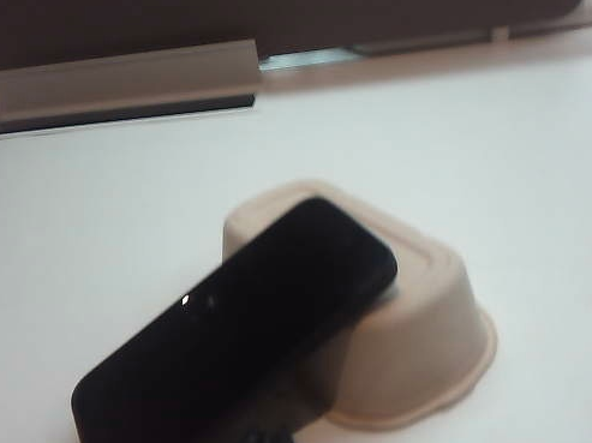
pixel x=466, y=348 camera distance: 0.274 metres
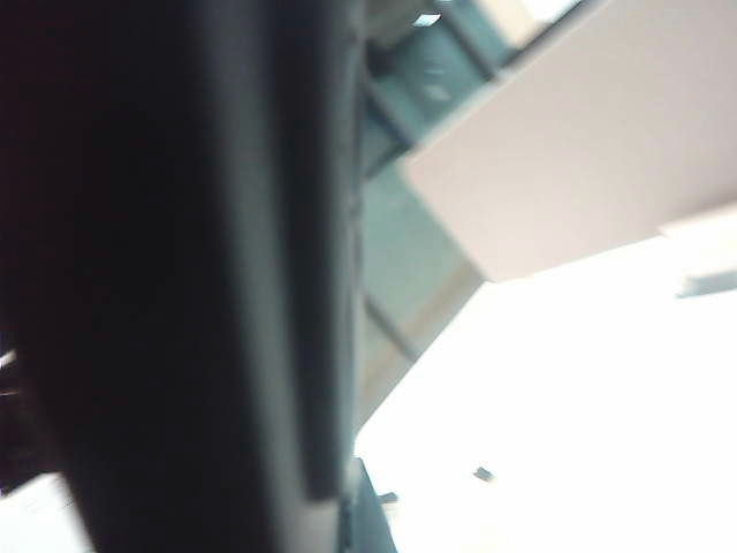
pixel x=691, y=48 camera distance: 0.542 metres
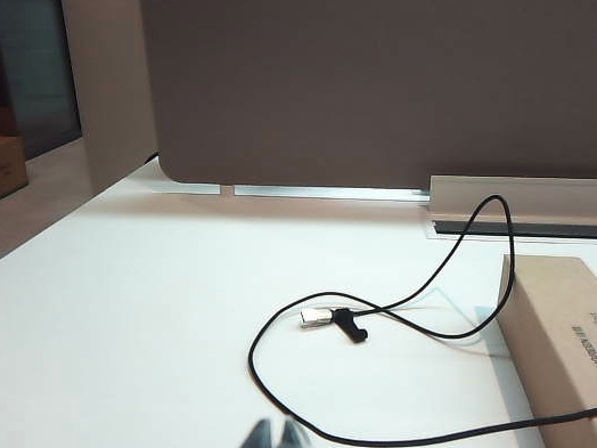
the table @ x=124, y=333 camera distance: 0.472 metres
